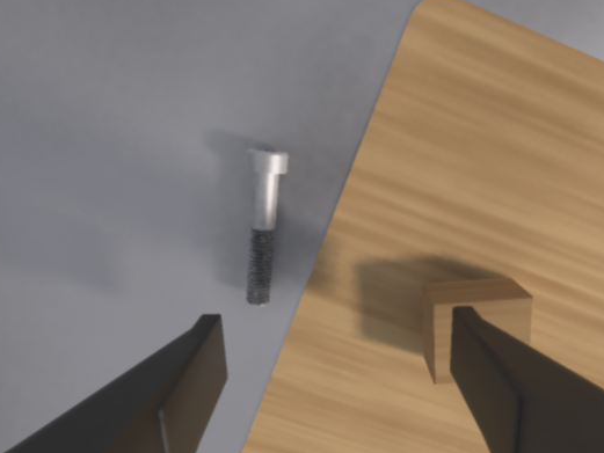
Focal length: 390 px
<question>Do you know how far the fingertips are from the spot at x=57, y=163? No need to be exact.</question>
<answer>107 millimetres</answer>
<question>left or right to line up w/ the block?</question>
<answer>right</answer>
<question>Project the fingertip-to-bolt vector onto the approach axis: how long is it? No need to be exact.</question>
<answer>18 millimetres</answer>
